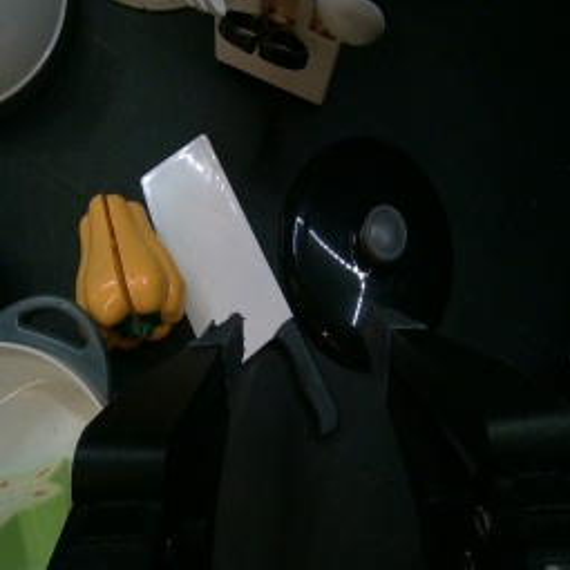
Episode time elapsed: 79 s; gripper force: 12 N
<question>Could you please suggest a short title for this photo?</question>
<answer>Toy kitchen items on a dark surface</answer>
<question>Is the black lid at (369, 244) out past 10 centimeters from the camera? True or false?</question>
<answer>True</answer>
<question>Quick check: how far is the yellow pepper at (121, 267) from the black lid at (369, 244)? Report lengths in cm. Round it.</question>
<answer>Roughly 13 centimeters</answer>
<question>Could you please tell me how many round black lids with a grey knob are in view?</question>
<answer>There is one round black lid with a grey knob.</answer>
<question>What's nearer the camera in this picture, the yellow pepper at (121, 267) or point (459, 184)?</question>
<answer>The yellow pepper at (121, 267)</answer>
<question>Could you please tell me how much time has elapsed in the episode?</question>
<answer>79 s</answer>
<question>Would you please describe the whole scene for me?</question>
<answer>A yellow toy pepper, a cleaver with a pale blade and a shiny black lid lie on a dark surface. Parts of two pans or bowls show at the left edge, and a light-coloured holder with utensils is at the top. The dark jaws of a gripper reach in from the bottom.</answer>
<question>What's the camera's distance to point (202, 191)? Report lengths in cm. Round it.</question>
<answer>Roughly 21 centimeters</answer>
